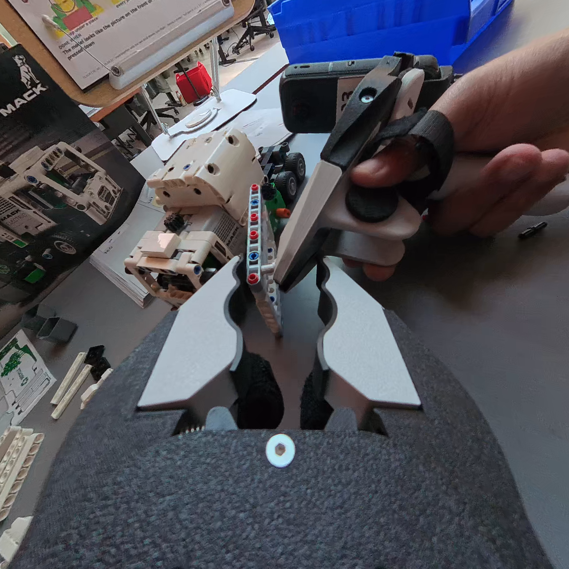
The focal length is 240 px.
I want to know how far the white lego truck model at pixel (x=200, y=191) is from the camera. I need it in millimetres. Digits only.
164
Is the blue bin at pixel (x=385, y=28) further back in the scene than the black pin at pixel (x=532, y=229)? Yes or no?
yes
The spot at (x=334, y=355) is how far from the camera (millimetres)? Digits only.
76
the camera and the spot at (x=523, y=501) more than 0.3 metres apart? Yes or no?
no
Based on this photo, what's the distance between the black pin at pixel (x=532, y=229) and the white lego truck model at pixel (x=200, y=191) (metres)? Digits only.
0.222
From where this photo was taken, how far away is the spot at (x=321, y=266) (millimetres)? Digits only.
126
